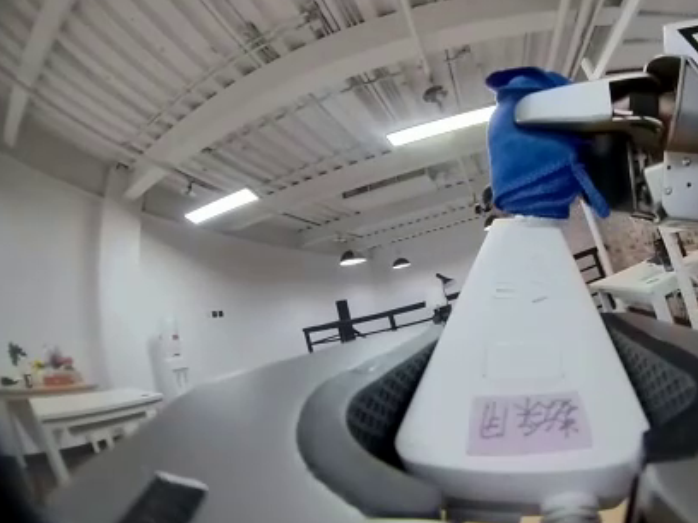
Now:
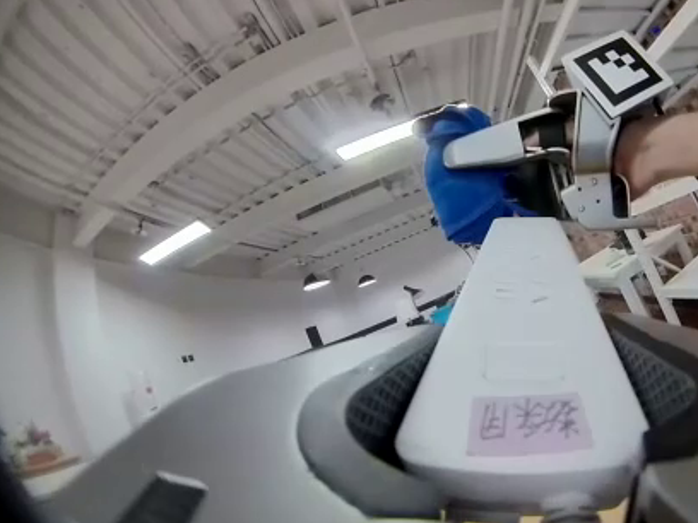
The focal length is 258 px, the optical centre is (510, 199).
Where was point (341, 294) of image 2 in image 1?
[375, 273]
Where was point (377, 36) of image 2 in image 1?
[434, 29]
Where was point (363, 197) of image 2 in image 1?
[407, 183]
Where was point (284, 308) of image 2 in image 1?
[319, 279]
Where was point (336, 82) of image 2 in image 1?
[391, 71]
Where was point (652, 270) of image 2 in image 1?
[689, 291]
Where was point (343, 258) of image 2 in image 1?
[381, 240]
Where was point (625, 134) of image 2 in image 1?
moved
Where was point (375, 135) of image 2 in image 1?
[425, 125]
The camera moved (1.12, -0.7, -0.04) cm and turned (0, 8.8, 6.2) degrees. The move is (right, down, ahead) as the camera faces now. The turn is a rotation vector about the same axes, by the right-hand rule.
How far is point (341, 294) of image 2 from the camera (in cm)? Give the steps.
Match in image 1: (375, 273)
Lens distortion: too large to triangulate
Estimated depth: about 391.2 cm
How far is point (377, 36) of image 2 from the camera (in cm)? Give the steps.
Match in image 1: (434, 29)
Lens distortion: too large to triangulate
Estimated depth: about 136.1 cm
